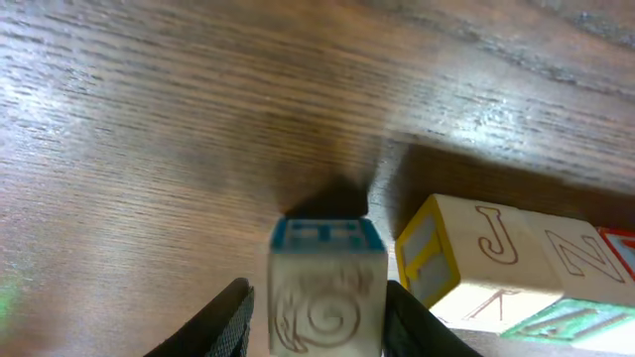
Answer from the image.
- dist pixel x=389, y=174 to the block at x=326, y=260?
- 0.031m
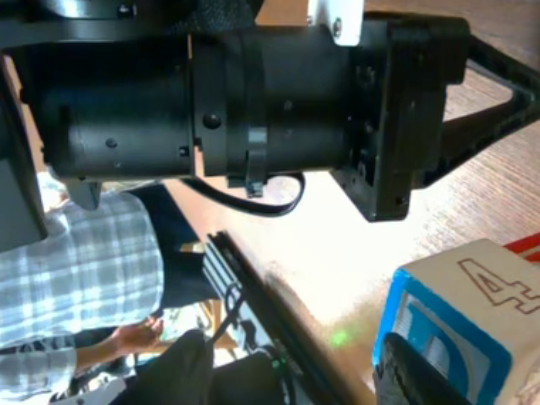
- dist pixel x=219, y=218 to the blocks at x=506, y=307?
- 0.495m
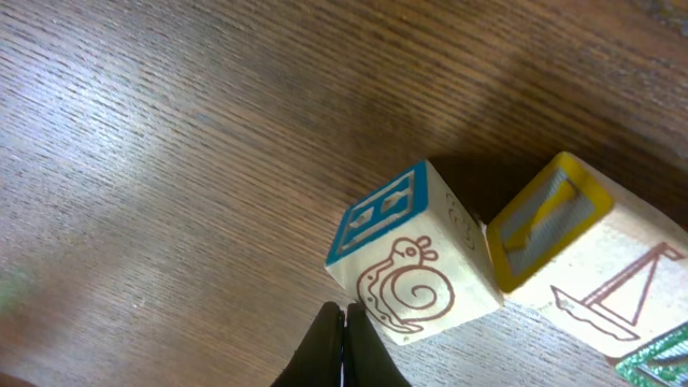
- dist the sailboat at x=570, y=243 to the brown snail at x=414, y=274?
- 0.031m
